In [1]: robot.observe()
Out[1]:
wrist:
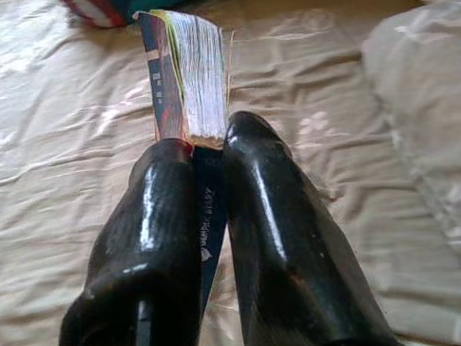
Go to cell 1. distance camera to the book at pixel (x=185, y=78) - 0.104 m
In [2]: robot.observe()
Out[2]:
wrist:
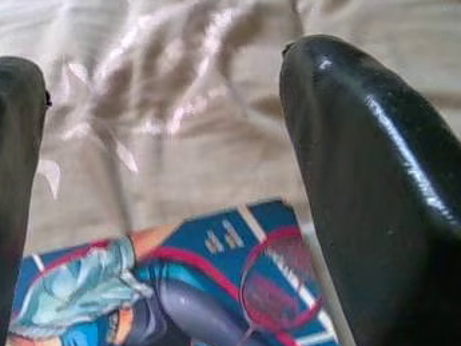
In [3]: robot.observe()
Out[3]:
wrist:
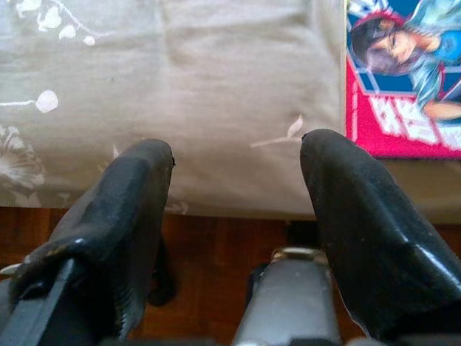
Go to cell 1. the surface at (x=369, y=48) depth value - 0.562 m
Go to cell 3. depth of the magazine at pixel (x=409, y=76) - 0.231 m
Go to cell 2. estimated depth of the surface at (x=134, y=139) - 0.333 m
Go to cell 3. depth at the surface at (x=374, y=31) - 0.234 m
